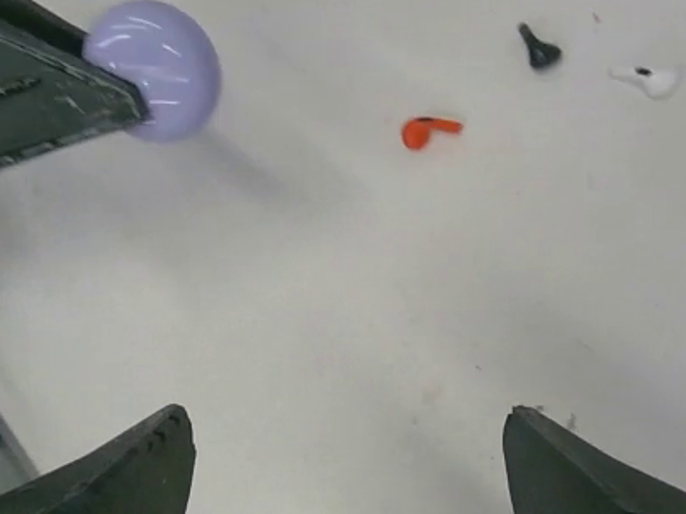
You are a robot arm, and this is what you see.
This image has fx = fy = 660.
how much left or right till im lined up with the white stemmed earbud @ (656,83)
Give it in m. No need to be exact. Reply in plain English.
Approximately 0.15 meters right.
